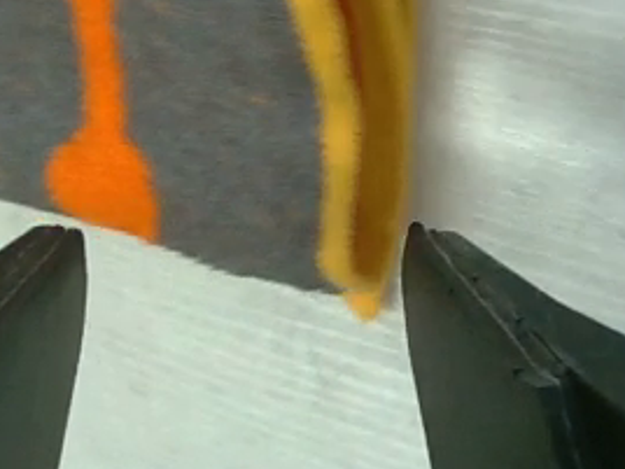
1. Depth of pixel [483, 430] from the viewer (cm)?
11.2 centimeters
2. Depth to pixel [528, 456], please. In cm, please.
9.5 centimeters
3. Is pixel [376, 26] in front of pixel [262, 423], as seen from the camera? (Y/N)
Y
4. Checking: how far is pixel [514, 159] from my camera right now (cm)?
19.8 centimeters
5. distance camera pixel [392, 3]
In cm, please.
17.8 centimeters
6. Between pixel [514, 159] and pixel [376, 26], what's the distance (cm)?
4.2 centimeters
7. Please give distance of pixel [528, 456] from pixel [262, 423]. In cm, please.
17.9 centimeters
